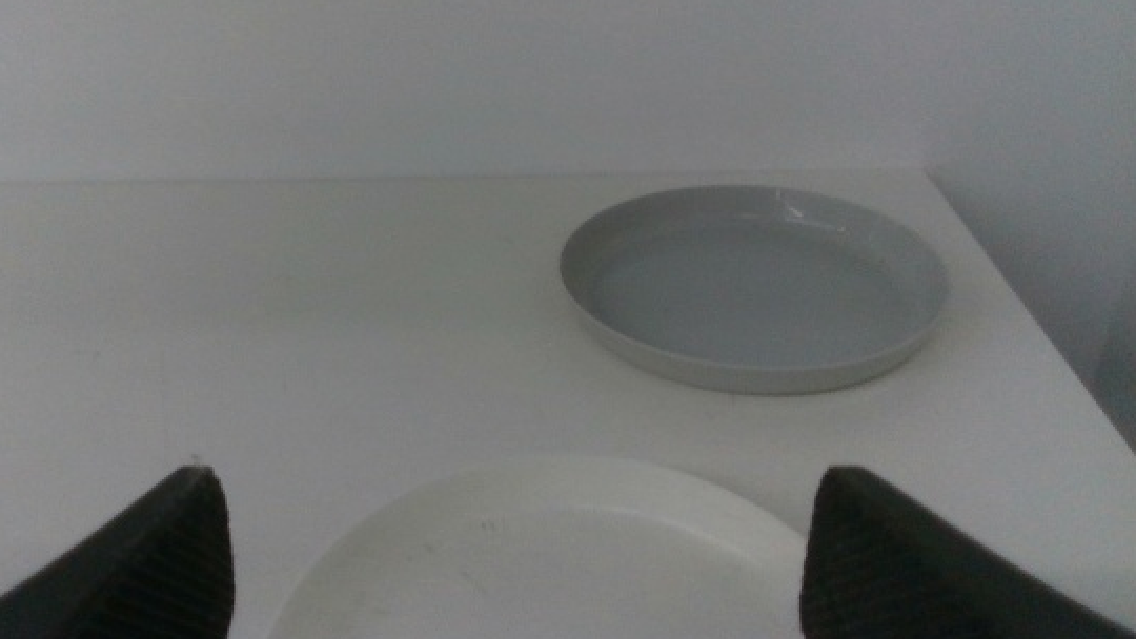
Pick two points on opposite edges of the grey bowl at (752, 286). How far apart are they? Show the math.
Physical size ≈ 18.3 cm
Opposite edges: (566, 290), (947, 290)
Size in pixels = 947 - 566 = 381 px
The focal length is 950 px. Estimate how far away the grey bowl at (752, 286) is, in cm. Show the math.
Distance from the camera = focal length * physical size / size in pixels = 950 * 18.3 / 381 = 45.6 cm
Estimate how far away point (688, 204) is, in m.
0.559
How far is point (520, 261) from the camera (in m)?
0.529
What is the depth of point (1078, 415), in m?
0.400
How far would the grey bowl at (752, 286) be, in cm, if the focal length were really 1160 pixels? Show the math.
Distance from the camera = focal length * physical size / size in pixels = 1160 * 18.3 / 381 = 55.7 cm
